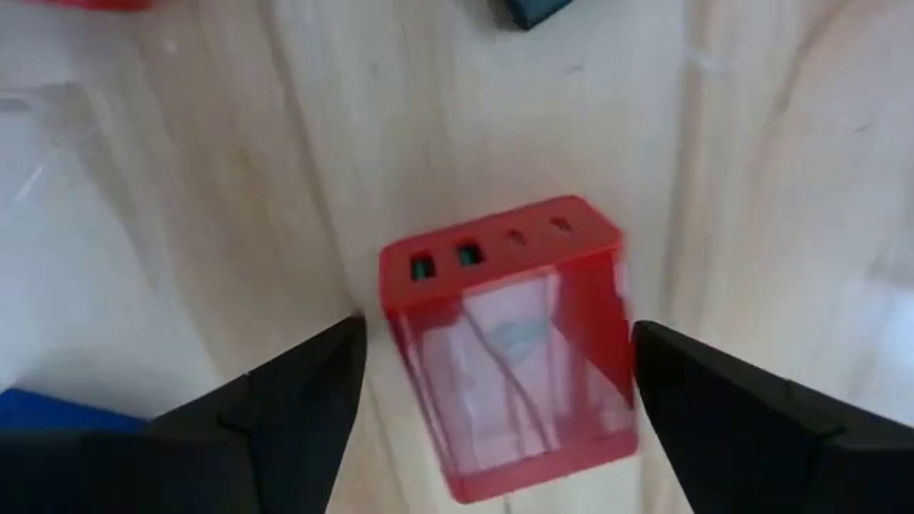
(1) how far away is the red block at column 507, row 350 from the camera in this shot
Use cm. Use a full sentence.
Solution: The camera sees the red block at column 507, row 350 at a depth of 8.5 cm.
